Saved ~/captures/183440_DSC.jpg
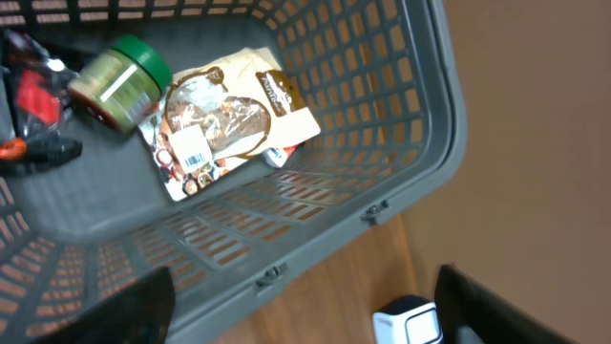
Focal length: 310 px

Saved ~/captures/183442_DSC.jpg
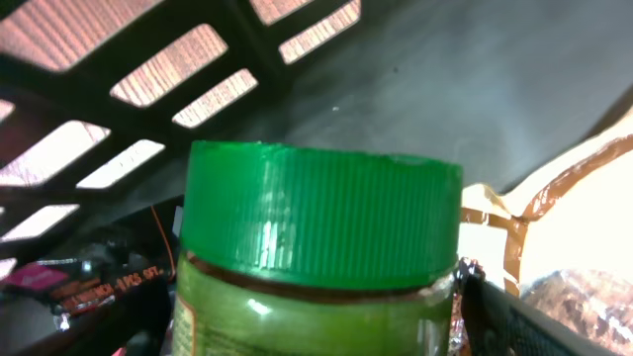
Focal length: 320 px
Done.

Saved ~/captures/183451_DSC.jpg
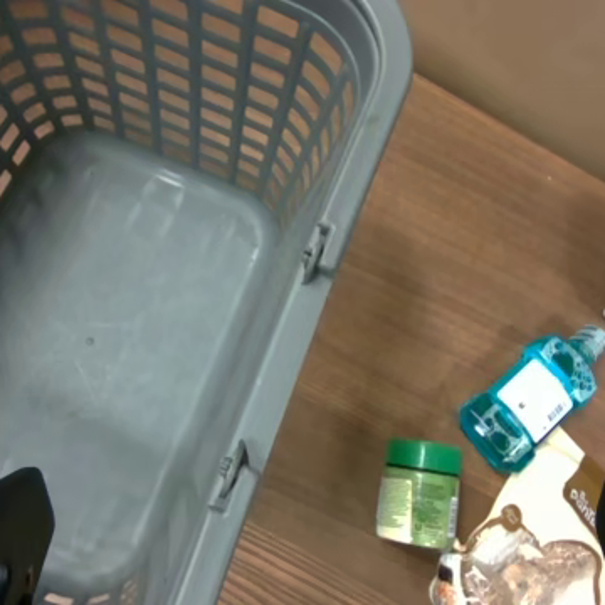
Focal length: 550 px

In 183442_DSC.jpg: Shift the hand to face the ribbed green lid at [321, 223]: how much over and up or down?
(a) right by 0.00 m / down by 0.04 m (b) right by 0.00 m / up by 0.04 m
b
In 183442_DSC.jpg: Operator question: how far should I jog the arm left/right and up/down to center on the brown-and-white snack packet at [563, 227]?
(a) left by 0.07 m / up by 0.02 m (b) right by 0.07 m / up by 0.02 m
b
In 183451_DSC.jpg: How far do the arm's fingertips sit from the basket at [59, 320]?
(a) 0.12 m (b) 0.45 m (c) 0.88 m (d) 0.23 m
b
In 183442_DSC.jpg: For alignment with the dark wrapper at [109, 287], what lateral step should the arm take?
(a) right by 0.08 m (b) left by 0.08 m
b
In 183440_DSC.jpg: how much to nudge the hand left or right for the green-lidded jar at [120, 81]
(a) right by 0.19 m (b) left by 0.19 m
b
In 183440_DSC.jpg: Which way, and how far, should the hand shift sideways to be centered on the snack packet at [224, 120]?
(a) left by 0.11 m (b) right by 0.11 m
a
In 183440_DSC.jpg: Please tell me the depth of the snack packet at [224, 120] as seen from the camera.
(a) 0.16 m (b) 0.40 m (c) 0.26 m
b
